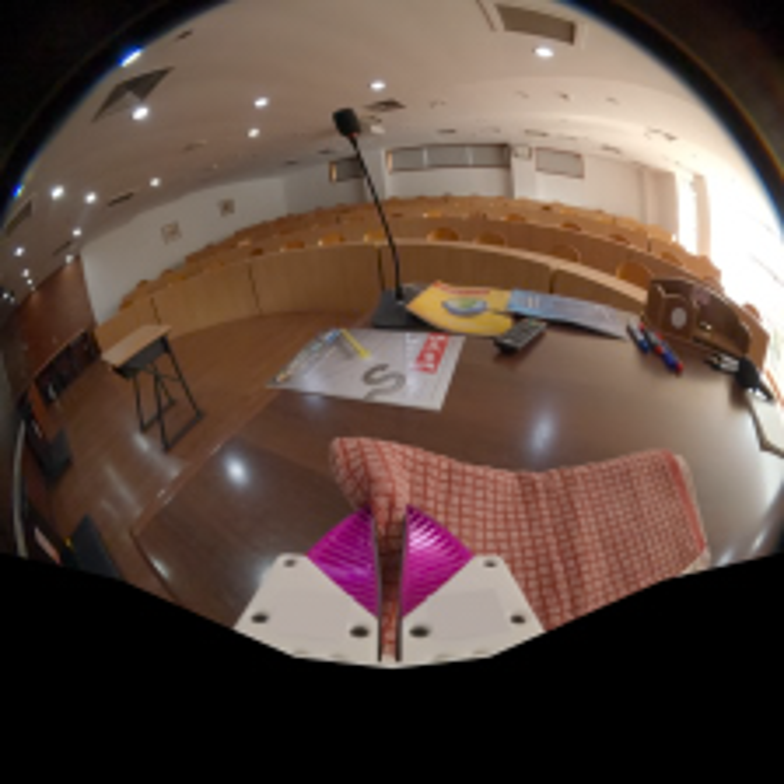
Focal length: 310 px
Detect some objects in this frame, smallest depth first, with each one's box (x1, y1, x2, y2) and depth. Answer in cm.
black remote control: [494, 318, 546, 354]; 50.0 cm
blue booklet: [508, 290, 626, 340]; 56.6 cm
black gooseneck microphone: [332, 108, 430, 329]; 60.5 cm

